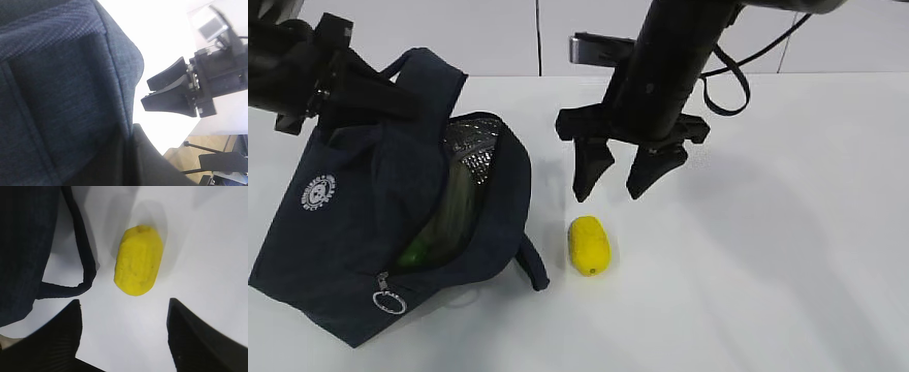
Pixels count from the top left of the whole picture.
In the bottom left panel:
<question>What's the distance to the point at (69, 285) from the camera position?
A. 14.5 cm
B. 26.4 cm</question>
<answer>B.</answer>
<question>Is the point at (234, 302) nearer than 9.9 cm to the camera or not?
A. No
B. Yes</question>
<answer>A.</answer>
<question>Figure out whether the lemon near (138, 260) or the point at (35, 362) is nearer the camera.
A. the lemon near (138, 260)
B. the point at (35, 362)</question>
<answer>B.</answer>
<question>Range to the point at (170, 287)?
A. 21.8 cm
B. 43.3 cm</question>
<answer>A.</answer>
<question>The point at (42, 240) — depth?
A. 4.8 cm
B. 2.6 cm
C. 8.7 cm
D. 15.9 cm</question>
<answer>D.</answer>
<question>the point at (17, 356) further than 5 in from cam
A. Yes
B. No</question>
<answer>B.</answer>
